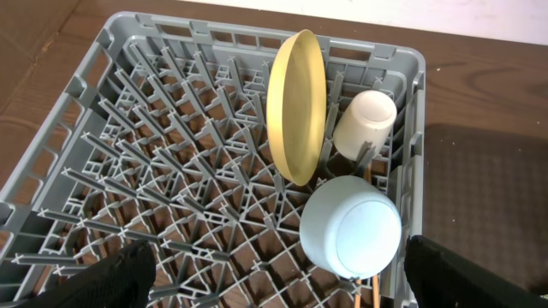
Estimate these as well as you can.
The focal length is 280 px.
### What's the depth of the light blue bowl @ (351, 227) in this frame? (in centimetres)
About 28.7 cm.

### What's the depth of the yellow plate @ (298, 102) in this frame? (in centimetres)
About 37.9 cm.

### What's the depth of the grey dishwasher rack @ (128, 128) in this frame? (in centimetres)
About 46.1 cm.

### How far apart sideways are the gripper tips and the grey dishwasher rack, and in what direction? (in centimetres)
24.5 cm left.

